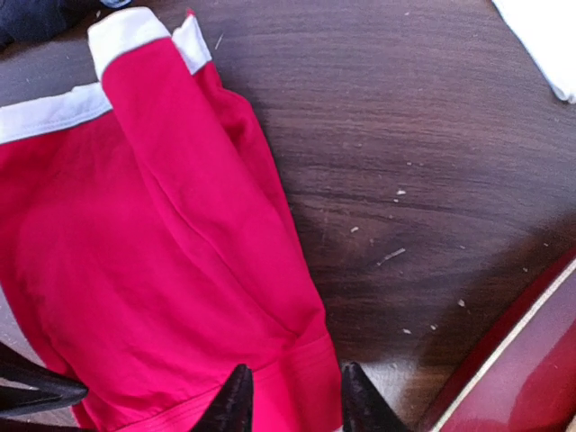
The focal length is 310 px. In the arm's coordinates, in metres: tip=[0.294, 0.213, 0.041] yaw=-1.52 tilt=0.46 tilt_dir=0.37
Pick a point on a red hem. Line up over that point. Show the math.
Red hem: pixel (306, 360)
Where the gripper would land: (302, 360)
Error right in the picture: about 0.002 m
Error up in the picture: about 0.000 m
Picture right, in the arm's axes = (cos(yaw), sin(yaw)) = (cos(-1.52), sin(-1.52)) = (0.051, -0.999)
Picture up, in the arm's axes = (-sin(yaw), cos(yaw)) = (0.999, 0.051)
Move = error right * picture right + error up * picture up = 0.002 * (0.051, -0.999) + 0.000 * (0.999, 0.051) = (0.000, -0.002) m
New position = tip + move = (0.294, 0.213) + (0.000, -0.002) = (0.294, 0.211) m
Distance to move = sqrt(0.000^2 + (-0.002)^2) = 0.002 m
Lined up already (within 0.02 m)? 0.002 < 0.02, so yes
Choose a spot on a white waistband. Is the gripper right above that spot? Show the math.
White waistband: pixel (54, 108)
Where the gripper would land: (302, 360)
Error right in the picture: about -0.127 m
Error up in the picture: about 0.115 m
Picture right, in the arm's axes = (cos(yaw), sin(yaw)) = (cos(-1.52), sin(-1.52)) = (0.051, -0.999)
Picture up, in the arm's axes = (-sin(yaw), cos(yaw)) = (0.999, 0.051)
Move = error right * picture right + error up * picture up = -0.127 * (0.051, -0.999) + 0.115 * (0.999, 0.051) = (0.108, 0.133) m
New position = tip + move = (0.294, 0.213) + (0.108, 0.133) = (0.402, 0.346) m
Distance to move = sqrt(0.108^2 + 0.133^2) = 0.171 m
Lined up (within 0.02 m)? 0.171 >= 0.02, so no
